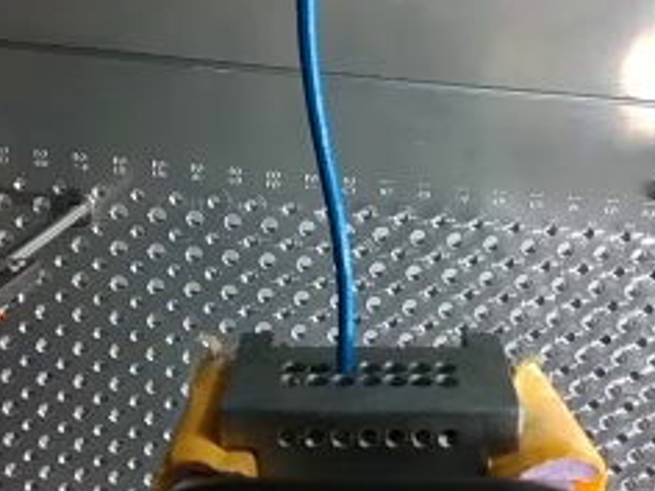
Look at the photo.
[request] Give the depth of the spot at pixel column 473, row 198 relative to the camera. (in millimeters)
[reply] The camera is 440 mm from the spot at pixel column 473, row 198.
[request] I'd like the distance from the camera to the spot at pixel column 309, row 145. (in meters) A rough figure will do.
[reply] Estimated at 0.43 m.
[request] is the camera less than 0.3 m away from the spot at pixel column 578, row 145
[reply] No.
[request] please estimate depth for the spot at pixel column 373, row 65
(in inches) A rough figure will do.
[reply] Looks like 17 in.
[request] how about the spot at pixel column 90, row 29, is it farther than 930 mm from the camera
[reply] No.
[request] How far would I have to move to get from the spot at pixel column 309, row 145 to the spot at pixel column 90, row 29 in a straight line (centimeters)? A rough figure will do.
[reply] I get 12 cm.
